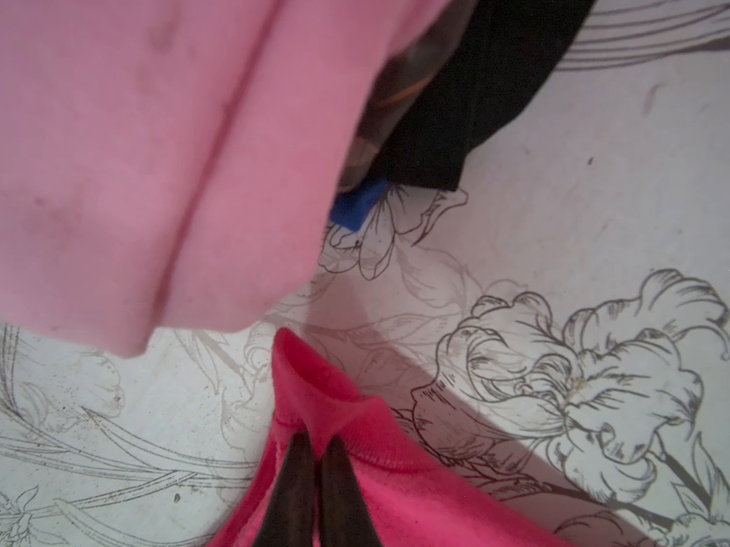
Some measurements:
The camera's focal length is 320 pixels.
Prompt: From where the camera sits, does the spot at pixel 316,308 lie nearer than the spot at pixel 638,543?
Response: Yes

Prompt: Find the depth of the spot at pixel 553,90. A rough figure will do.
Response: Roughly 109 millimeters

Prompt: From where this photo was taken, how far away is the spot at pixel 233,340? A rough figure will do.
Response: Roughly 115 millimeters

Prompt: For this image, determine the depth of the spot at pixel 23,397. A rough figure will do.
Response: Roughly 113 millimeters

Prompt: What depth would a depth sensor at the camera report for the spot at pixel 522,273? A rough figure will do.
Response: Roughly 117 millimeters

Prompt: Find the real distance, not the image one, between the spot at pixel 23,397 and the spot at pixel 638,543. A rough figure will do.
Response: Roughly 245 millimeters

